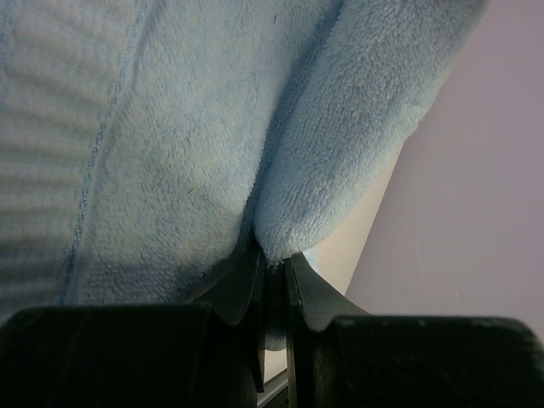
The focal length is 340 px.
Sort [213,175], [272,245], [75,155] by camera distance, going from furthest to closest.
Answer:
1. [272,245]
2. [213,175]
3. [75,155]

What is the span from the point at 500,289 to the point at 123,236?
62.7cm

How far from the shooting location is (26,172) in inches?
2.52

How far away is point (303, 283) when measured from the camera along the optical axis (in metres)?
0.095

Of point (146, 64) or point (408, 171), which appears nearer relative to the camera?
point (146, 64)

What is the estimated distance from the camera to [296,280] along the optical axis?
0.098m

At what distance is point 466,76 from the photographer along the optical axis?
0.614m

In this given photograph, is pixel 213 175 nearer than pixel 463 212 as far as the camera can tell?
Yes

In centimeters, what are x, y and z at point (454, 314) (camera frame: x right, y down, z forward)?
(29.8, 17.9, 56.3)

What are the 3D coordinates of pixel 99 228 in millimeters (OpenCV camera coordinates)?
(-43, 5, 80)

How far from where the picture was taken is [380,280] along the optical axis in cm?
61.3

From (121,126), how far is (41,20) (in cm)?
2.4

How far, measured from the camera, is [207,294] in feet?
0.287

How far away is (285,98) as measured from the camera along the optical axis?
13.2 cm

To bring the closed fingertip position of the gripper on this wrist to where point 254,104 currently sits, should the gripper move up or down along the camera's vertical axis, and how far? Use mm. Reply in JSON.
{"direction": "up", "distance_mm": 54}

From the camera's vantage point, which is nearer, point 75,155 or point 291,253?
point 75,155

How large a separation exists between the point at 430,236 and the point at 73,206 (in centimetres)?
61.3

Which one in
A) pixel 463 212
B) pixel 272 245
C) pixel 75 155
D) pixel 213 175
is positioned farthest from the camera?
pixel 463 212

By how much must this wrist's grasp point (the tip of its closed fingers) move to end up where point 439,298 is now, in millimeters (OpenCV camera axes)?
(280, 137, 425)

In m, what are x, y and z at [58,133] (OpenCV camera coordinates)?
(-0.044, -0.015, 0.065)

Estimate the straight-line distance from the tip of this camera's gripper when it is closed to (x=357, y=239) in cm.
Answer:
40.9

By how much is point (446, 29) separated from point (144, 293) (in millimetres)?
131

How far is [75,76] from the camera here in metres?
0.064

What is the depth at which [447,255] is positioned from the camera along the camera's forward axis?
22.92 inches

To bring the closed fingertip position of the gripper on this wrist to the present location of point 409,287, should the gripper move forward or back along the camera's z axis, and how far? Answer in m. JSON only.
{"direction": "forward", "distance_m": 0.445}

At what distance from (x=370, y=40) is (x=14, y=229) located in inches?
4.72
